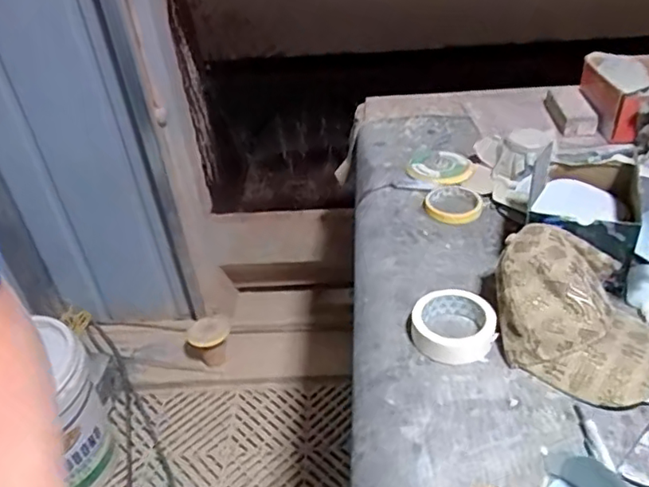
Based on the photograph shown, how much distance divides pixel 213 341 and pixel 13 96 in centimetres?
78.8

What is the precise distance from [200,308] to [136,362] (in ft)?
0.778

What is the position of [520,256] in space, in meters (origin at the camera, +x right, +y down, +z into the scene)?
(0.233, 0.015, 0.691)

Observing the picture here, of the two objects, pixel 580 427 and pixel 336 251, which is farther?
pixel 336 251

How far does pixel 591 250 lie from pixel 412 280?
0.765ft

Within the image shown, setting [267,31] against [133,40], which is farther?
[267,31]

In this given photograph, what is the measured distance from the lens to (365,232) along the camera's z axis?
918 millimetres

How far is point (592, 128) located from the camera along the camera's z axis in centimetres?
110.0

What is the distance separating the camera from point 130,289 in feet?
5.829

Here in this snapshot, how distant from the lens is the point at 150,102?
1.445 m

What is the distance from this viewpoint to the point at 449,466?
1.946 ft

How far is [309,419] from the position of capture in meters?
1.548

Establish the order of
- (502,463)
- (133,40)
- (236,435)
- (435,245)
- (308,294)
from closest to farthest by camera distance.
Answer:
(502,463)
(435,245)
(133,40)
(236,435)
(308,294)

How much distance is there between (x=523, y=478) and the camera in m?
0.580

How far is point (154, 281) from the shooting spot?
69.37 inches

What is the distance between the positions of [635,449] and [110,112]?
1.335 meters

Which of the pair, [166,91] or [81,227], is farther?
[81,227]

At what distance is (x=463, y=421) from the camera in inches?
24.78

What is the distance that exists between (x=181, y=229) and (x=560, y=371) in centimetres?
121.9

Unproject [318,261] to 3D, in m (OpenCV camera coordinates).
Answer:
(-0.017, 0.051, 1.646)

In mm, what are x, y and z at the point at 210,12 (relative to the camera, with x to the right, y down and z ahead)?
(-298, -606, 1554)

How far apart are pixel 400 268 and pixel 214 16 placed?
106.5cm

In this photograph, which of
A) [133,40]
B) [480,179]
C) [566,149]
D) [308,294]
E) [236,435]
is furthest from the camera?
[308,294]
